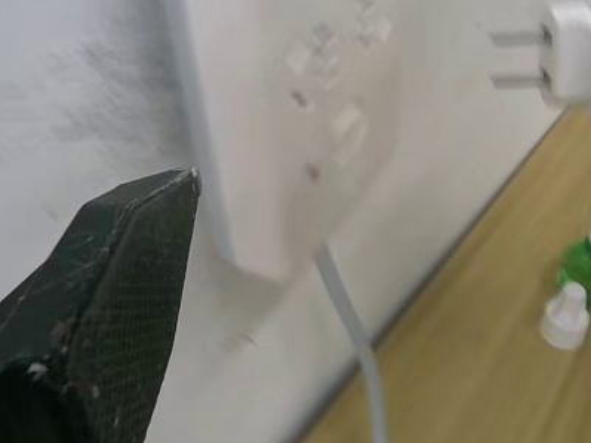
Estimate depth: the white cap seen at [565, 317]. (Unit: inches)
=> 13.4 in
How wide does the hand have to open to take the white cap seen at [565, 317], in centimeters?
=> 2.5 cm
